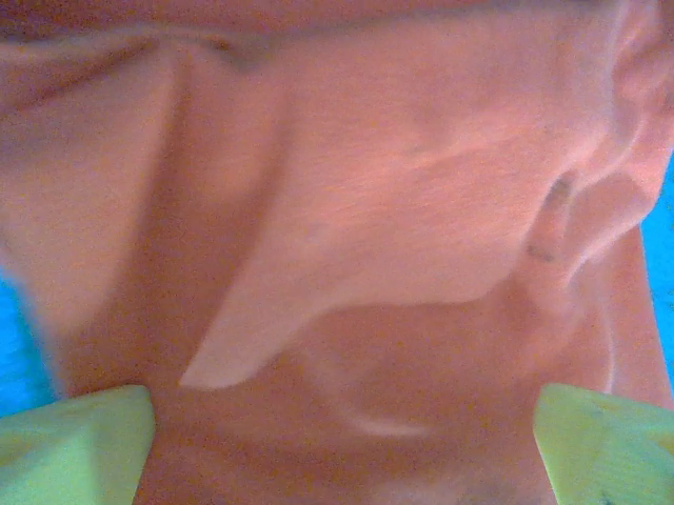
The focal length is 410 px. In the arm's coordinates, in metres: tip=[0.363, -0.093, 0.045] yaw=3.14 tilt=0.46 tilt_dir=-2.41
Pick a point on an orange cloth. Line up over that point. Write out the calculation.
Orange cloth: pixel (348, 236)
Going straight down, the gripper lands at: (322, 375)
Gap right in the image: about 0.005 m
Gap up in the image: about 0.037 m
Image right, in the arm's axes = (cos(yaw), sin(yaw)) = (cos(3.14), sin(3.14)) = (-1.000, 0.002)
Image up, in the arm's axes = (-sin(yaw), cos(yaw)) = (-0.002, -1.000)
Move = gap right * image right + gap up * image up = 0.005 * (-1.000, 0.002) + 0.037 * (-0.002, -1.000) = (-0.005, -0.037) m
New position = tip + move = (0.363, -0.093) + (-0.005, -0.037) = (0.358, -0.130) m
Distance to move = sqrt((-0.005)^2 + (-0.037)^2) = 0.037 m
Lined up before moving (within 0.02 m)? 0.037 >= 0.02, so no
